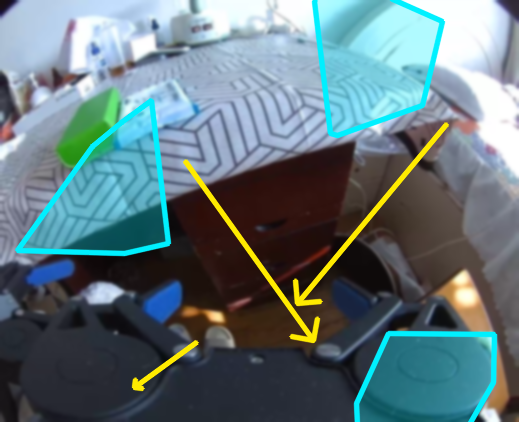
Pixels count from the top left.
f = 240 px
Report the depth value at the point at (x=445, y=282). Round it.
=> 41 cm.
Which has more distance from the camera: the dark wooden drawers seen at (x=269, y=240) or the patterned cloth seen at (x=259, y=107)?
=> The dark wooden drawers.
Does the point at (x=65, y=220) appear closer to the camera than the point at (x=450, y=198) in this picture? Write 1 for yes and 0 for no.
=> 1
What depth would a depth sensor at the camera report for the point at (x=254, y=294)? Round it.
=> 81 cm.
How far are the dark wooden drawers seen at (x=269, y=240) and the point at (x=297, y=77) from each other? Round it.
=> 39 cm.
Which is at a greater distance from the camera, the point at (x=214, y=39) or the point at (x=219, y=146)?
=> The point at (x=214, y=39).
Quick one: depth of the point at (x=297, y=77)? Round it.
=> 26 cm.
